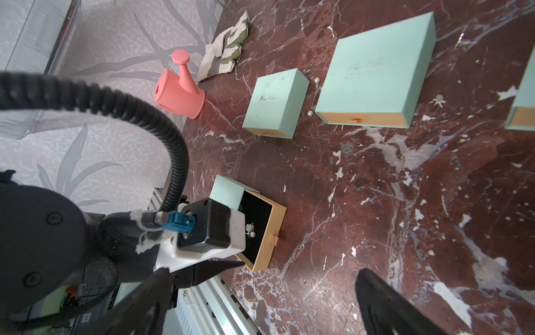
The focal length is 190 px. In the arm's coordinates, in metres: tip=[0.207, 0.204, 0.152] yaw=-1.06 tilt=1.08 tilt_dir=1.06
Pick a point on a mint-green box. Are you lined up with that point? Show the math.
Mint-green box: at (277, 99)
Spot straight below the gripper: (362, 265)
Gap right in the picture ≈ -0.070 m
Gap up in the picture ≈ 0.212 m
Picture right, in the arm's axes = (cos(yaw), sin(yaw)) = (cos(-1.06), sin(-1.06)) = (0.489, -0.872)
Picture up, in the arm's axes = (-sin(yaw), cos(yaw)) = (0.872, 0.489)
Move = gap right × picture right + gap up × picture up = -0.070 × (0.489, -0.872) + 0.212 × (0.872, 0.489) = (0.151, 0.165) m
Goal = tip + move = (0.207, 0.204) + (0.151, 0.165) = (0.358, 0.369) m
Distance to move = √(0.151² + 0.165²) = 0.224 m
Lined up (within 0.02 m)? 0.224 ≥ 0.02, so no
